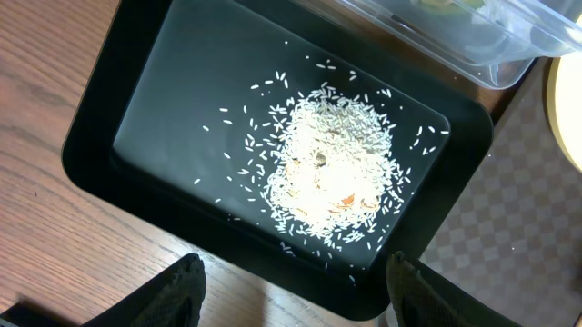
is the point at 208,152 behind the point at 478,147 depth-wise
Yes.

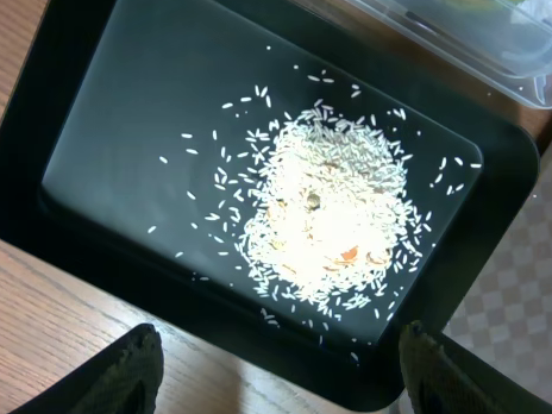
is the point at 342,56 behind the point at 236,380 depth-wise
No.

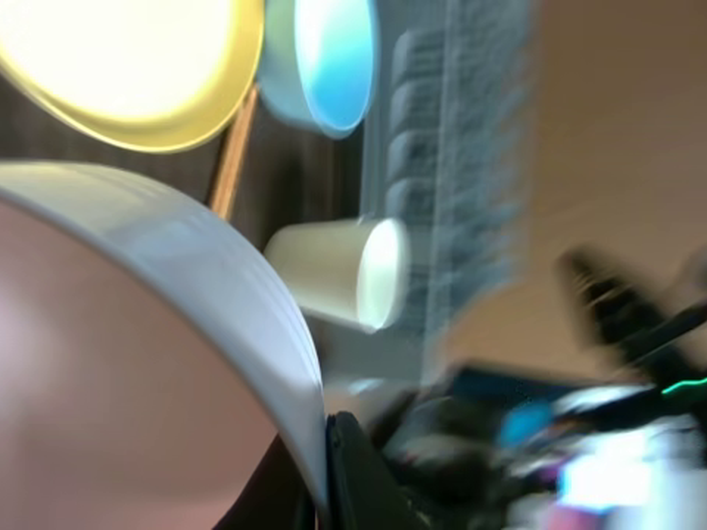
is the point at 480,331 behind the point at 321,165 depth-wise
Yes.

